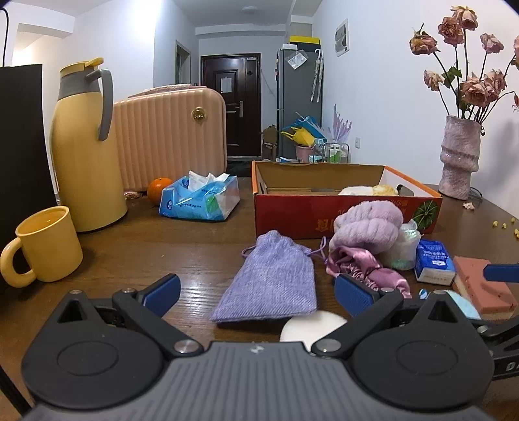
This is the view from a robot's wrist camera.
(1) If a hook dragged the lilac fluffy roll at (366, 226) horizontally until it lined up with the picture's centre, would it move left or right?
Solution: left
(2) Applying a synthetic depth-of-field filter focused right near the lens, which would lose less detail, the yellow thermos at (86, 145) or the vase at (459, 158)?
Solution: the yellow thermos
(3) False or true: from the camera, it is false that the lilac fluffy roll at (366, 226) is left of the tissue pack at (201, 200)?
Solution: true
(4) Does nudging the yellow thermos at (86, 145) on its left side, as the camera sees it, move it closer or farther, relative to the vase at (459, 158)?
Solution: closer
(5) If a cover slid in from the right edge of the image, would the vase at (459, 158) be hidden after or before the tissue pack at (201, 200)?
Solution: before
